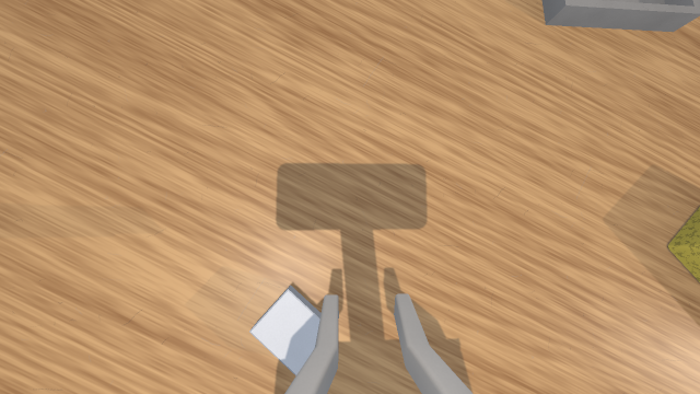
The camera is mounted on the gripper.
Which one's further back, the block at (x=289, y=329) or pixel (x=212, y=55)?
Pixel (x=212, y=55)

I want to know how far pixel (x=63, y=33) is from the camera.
21.5 cm

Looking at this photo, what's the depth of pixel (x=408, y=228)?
22.0 cm

